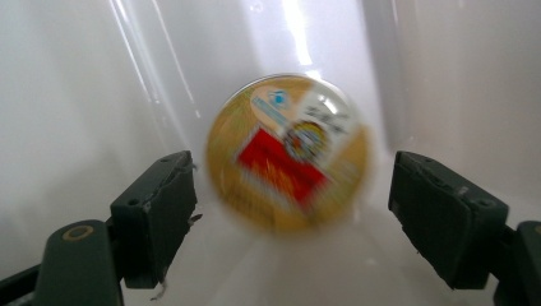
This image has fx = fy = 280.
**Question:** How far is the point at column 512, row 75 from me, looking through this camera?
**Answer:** roughly 6.7 in

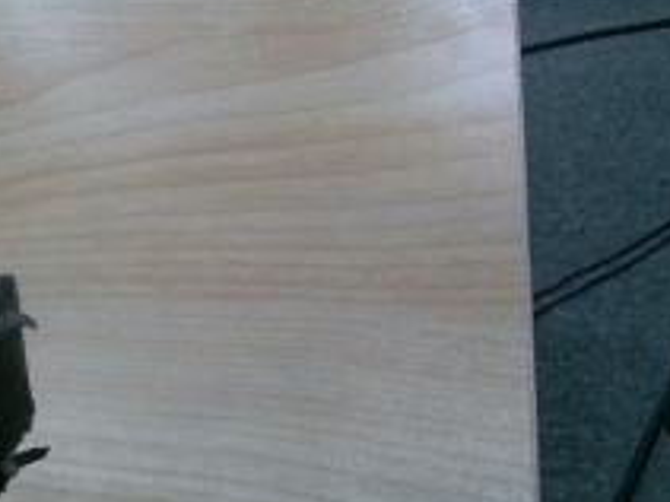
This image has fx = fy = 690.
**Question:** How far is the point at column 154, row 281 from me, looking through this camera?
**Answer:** roughly 5.5 in

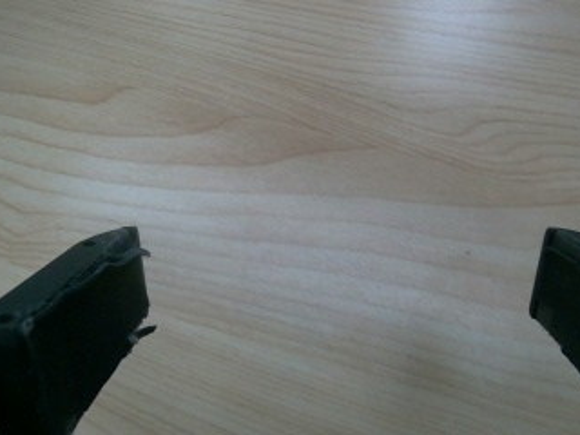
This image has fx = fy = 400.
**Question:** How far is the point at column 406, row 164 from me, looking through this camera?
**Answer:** roughly 6.0 in

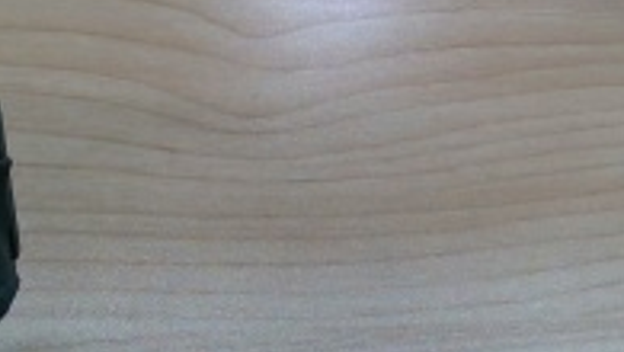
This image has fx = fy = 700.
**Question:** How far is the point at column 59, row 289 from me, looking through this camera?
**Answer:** roughly 4.6 in

